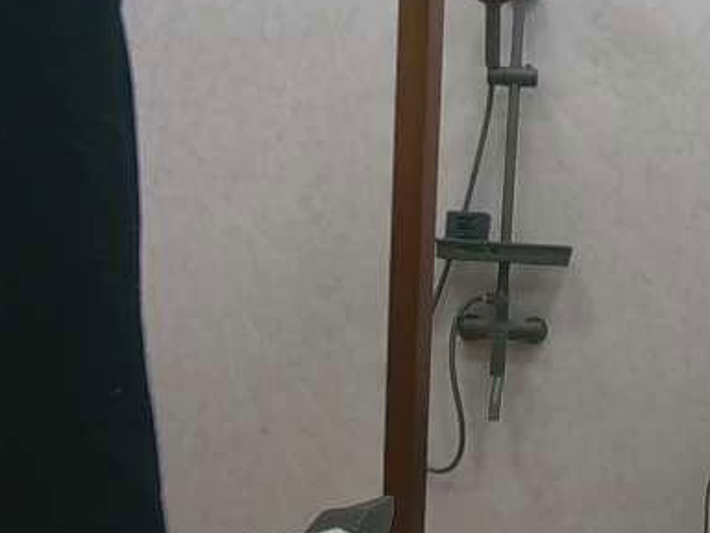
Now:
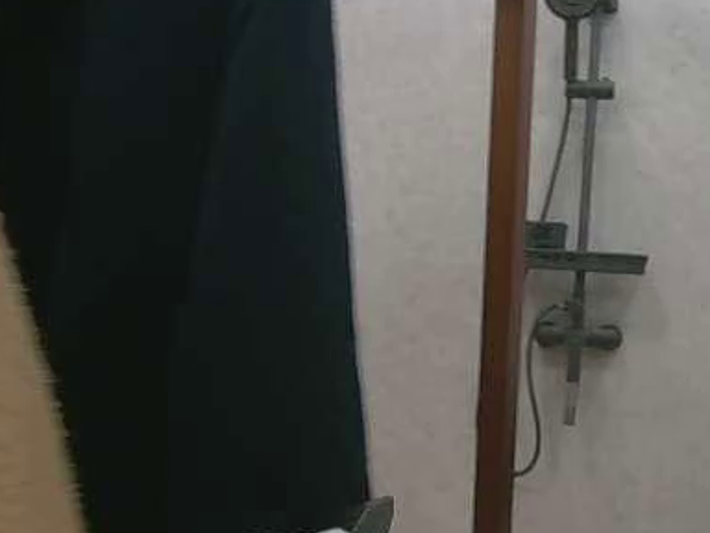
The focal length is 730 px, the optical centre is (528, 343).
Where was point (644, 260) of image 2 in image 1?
[569, 251]
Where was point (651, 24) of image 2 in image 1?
[575, 12]
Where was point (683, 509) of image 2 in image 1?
[609, 503]
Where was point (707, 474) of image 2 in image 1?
[633, 467]
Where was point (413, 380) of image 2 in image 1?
[332, 376]
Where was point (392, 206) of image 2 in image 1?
[308, 194]
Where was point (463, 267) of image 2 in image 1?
[383, 258]
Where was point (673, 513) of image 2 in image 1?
[600, 507]
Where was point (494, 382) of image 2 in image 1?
[402, 378]
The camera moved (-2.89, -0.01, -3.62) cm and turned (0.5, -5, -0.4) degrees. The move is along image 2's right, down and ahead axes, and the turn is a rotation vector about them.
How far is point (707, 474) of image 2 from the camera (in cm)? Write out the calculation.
Same point in image 1: (633, 467)
Lens distortion: small
With the camera's turn undone = (633, 467) rotated by (-0.5, 5, 0.4) degrees = (698, 477)
Parallax in x = 698 − 707 = -9 px, too small to triangulate
Depth by eye ≈ 167.3 cm
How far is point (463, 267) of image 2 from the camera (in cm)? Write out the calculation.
Same point in image 1: (383, 258)
Lens distortion: small
With the camera's turn undone = (383, 258) rotated by (-0.5, 5, 0.4) degrees = (449, 265)
Parallax in x = 449 − 463 = -14 px
Pixels from centre = 449 − 528 = -79 px
Depth = (focal length × move right − pixels from centre × move ahead) ÷ parallax = (730 × (-2.89) − (-79) × (-3.62)) ÷ (-14) = (-2109.7 − 285.98) ÷ (-14) = -2395.68 ÷ (-14) = 171.1 cm
